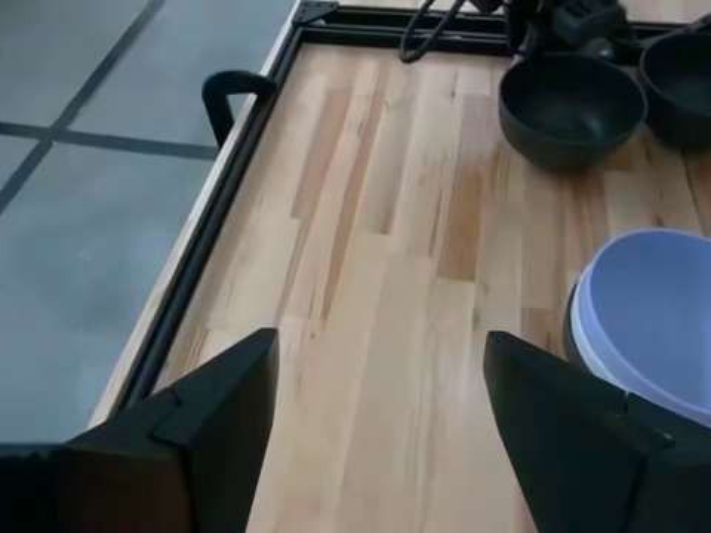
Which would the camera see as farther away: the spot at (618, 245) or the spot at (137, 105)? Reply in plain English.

Comparing how far the spot at (618, 245) and the spot at (137, 105) are from the camera, the farther is the spot at (137, 105).

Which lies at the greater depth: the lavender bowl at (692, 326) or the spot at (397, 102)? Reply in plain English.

In this photo, of the lavender bowl at (692, 326) and the spot at (397, 102), the more distant one is the spot at (397, 102).

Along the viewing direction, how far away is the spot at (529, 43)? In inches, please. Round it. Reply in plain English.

In camera coordinates, the spot at (529, 43) has a depth of 21 inches.

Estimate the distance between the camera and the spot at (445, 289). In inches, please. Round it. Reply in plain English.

The photo places the spot at (445, 289) at a depth of 19 inches.

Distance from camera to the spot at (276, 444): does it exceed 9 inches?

Yes

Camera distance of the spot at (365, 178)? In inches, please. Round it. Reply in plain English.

The camera is separated from the spot at (365, 178) by 22 inches.

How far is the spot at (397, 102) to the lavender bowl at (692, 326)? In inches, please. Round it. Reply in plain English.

A straight line from the spot at (397, 102) to the lavender bowl at (692, 326) would be 17 inches long.

